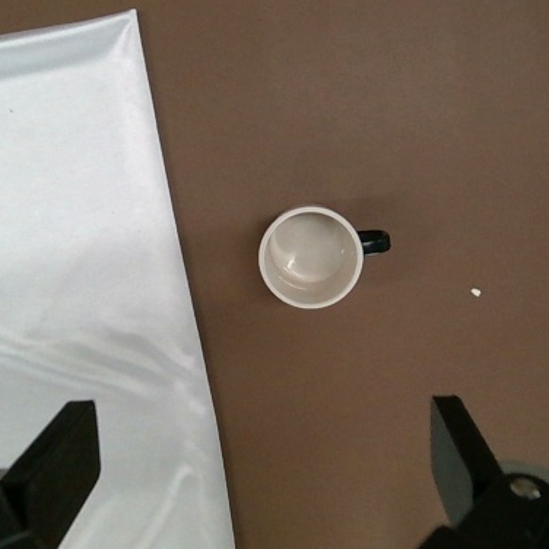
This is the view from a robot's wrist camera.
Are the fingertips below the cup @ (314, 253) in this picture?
yes
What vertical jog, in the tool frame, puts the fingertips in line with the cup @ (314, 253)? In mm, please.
down 46
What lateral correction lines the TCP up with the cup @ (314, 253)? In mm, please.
right 27
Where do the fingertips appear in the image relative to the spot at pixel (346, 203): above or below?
below
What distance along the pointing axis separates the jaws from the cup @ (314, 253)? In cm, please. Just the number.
43.4
